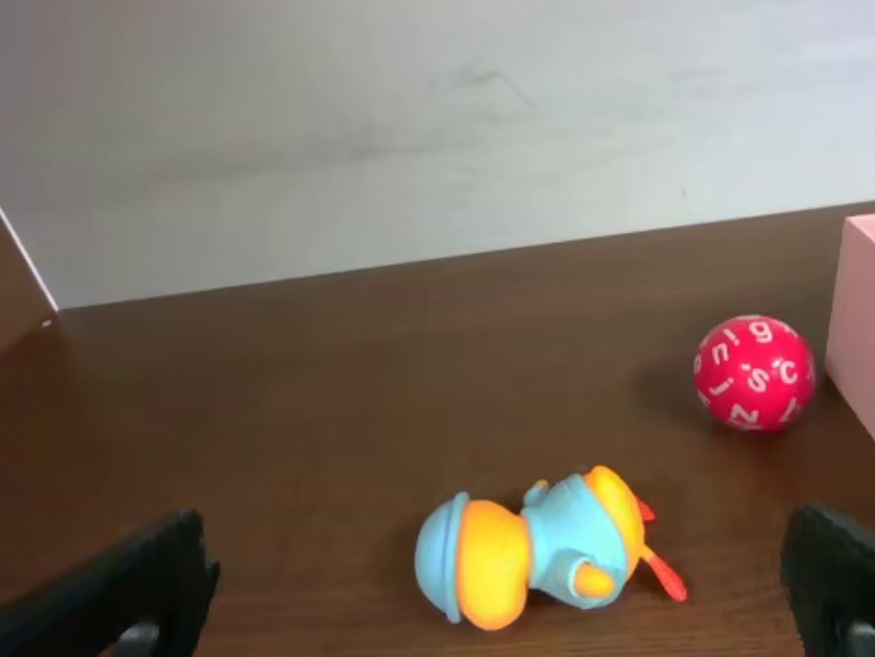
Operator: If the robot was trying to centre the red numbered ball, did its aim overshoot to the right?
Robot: No.
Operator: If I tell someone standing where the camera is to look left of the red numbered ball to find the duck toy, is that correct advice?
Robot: Yes.
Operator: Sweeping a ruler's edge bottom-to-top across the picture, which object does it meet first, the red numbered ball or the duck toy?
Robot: The duck toy.
